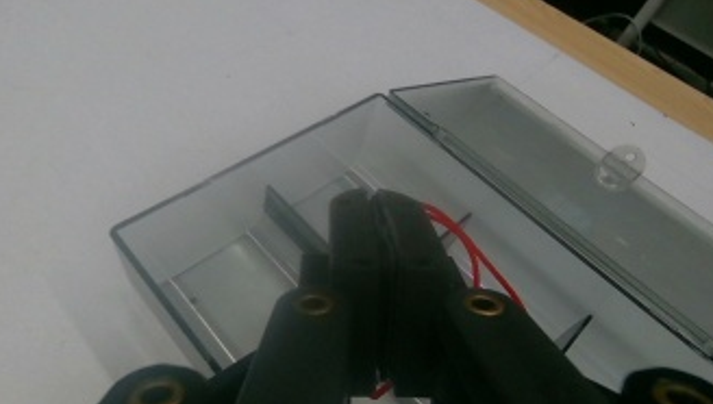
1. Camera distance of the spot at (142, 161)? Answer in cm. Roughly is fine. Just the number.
21
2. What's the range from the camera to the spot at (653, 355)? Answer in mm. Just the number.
170
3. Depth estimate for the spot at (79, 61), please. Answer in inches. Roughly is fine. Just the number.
10
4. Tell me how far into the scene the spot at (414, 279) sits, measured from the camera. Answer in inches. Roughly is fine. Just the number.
3
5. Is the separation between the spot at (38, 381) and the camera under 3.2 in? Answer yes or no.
No.
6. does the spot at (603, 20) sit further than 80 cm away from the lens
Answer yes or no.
Yes.
